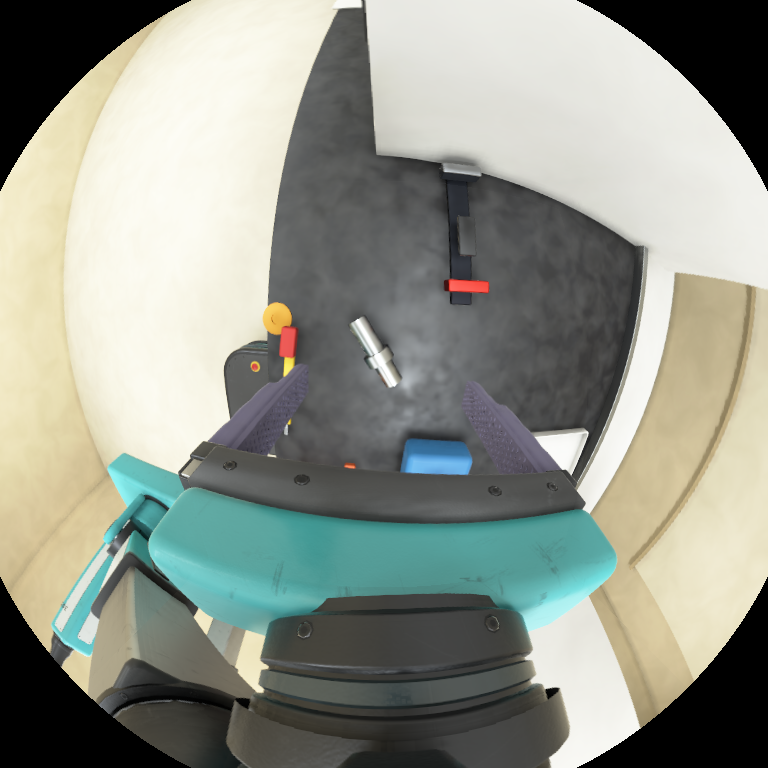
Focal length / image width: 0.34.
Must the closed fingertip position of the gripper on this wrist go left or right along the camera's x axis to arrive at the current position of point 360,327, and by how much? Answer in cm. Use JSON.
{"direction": "left", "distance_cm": 3.7}

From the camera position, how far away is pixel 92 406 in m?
1.477

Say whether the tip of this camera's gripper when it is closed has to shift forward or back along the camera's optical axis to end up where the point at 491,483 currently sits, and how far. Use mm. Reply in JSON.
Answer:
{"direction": "back", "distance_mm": 134}

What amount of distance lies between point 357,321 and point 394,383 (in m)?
0.110

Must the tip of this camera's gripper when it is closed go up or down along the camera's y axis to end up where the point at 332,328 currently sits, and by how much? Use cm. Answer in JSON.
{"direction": "up", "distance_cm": 9.1}

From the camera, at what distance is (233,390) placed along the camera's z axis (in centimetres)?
110.4

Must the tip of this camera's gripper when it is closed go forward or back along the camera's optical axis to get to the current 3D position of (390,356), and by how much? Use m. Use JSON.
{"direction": "forward", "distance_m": 0.177}

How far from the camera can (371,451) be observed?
488mm

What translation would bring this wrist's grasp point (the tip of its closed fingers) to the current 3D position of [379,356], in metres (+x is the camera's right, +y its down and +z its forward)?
(-0.009, -0.042, 0.168)

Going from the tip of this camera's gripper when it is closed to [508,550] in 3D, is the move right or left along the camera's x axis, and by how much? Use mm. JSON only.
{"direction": "right", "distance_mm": 28}

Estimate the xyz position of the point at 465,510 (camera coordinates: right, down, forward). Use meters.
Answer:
(0.023, 0.035, 0.063)

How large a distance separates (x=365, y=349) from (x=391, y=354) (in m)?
0.040

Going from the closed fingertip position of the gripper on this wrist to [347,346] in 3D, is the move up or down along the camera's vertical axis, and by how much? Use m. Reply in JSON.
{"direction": "up", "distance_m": 0.063}

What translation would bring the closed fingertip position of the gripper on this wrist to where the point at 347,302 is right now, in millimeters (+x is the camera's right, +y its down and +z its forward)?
(-60, -130, 182)

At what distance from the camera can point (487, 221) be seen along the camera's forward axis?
0.339m

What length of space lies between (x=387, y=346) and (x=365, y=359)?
3.8 centimetres

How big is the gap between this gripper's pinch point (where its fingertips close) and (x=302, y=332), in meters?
0.256

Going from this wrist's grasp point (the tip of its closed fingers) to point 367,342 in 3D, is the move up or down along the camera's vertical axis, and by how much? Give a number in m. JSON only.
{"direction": "up", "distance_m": 0.063}

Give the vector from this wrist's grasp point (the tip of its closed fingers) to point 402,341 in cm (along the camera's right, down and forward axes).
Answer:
(2.7, -7.0, 20.4)

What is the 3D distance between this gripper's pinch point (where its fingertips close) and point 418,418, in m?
0.268
